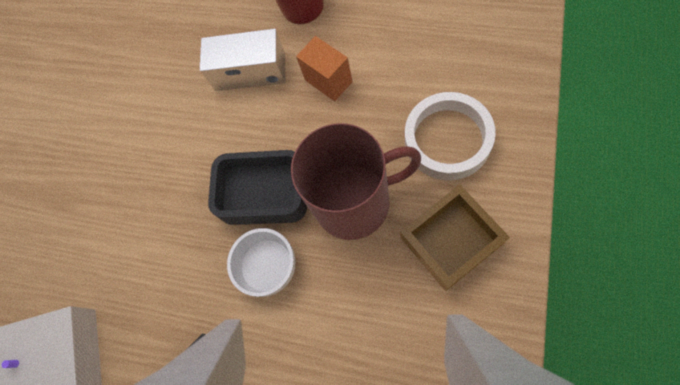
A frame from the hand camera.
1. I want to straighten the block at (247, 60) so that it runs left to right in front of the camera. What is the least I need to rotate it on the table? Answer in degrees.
3
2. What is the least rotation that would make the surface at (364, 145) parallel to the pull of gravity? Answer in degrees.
0
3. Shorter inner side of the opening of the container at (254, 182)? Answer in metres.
0.060
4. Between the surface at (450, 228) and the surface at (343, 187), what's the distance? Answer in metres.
0.124
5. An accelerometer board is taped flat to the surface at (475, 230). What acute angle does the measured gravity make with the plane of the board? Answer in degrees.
90
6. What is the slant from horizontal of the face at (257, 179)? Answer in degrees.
0
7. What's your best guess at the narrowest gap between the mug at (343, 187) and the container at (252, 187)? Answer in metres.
0.007
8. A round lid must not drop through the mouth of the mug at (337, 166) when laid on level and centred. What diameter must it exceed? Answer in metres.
0.082
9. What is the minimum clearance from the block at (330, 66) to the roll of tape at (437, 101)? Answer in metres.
0.088
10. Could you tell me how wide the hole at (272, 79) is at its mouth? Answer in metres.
0.015
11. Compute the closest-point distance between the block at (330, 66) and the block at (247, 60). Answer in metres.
0.025
